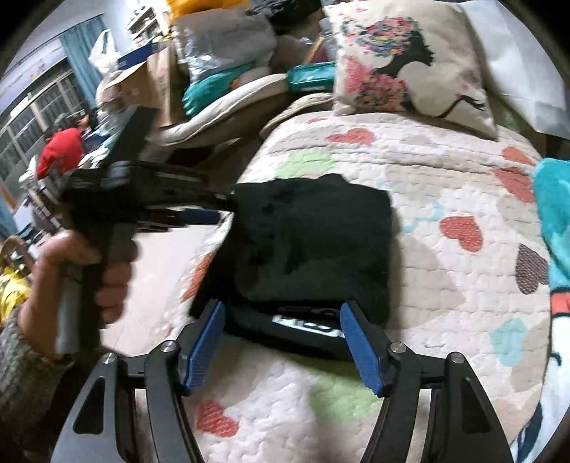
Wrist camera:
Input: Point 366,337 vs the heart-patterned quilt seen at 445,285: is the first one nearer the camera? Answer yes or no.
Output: Yes.
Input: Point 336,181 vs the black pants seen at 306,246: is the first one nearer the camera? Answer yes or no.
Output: No.
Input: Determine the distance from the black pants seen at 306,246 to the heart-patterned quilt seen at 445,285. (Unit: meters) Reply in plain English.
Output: Straight-line distance, the black pants seen at 306,246 to the heart-patterned quilt seen at 445,285: 0.150 m.
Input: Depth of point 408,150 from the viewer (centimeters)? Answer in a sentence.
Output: From the viewpoint of this photo, point 408,150 is 28.3 cm away.
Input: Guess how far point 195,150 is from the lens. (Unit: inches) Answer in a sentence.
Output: Along the camera's viewing axis, point 195,150 is 47.7 in out.
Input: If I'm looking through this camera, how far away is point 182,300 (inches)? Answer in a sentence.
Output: Point 182,300 is at a depth of 10.2 in.
